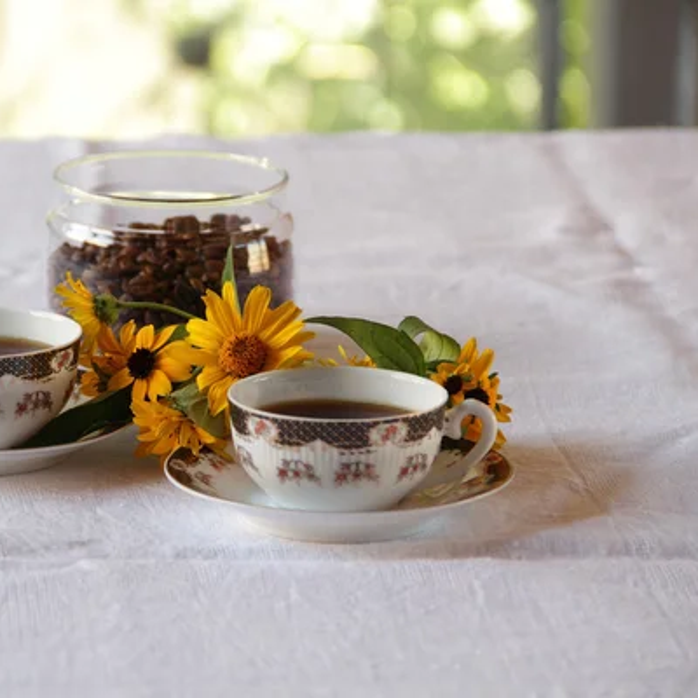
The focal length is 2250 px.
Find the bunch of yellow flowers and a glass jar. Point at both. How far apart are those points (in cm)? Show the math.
Bunch of yellow flowers: at (232, 353), depth ≈ 97.8 cm
Glass jar: at (170, 227), depth ≈ 113.5 cm
Gap in the image plane ≈ 6.9 cm
Depth gap = 113.5 - 97.8 = 15.7 cm
Total distance = √(gap in the image plane² + depth gap²) = √(6.9² + 15.7²) = 17.1 cm
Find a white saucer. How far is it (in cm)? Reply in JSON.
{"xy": [328, 522], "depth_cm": 90.7}
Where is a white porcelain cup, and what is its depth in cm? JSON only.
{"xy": [348, 444], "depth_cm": 90.4}
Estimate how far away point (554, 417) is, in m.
1.111
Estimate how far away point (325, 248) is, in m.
1.518
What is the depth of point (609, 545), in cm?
92.2
